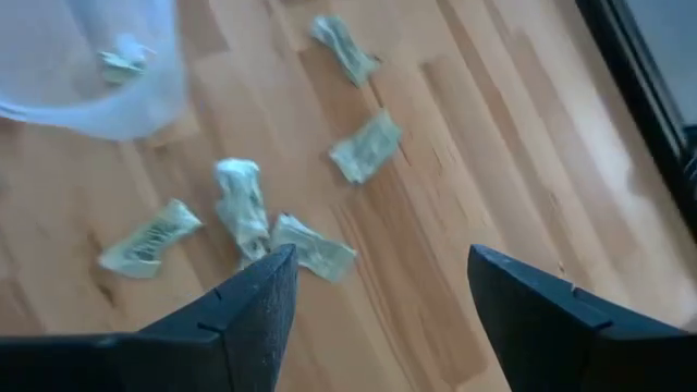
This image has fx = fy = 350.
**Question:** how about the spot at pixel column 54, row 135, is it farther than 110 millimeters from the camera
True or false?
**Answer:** True

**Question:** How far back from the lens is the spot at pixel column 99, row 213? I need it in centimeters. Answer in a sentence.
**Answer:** From the viewpoint of this photo, the spot at pixel column 99, row 213 is 23.1 centimeters away.

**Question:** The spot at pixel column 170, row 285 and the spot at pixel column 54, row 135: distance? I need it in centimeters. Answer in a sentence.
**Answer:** A straight line from the spot at pixel column 170, row 285 to the spot at pixel column 54, row 135 would be 12.5 centimeters long.

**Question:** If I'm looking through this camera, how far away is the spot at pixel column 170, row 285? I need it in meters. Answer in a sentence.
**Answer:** The spot at pixel column 170, row 285 lies at roughly 0.235 meters from the camera.

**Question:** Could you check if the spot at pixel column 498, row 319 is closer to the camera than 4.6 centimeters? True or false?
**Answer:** False

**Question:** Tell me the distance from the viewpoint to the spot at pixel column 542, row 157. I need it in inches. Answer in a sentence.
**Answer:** From the viewpoint of this photo, the spot at pixel column 542, row 157 is 12.2 inches away.

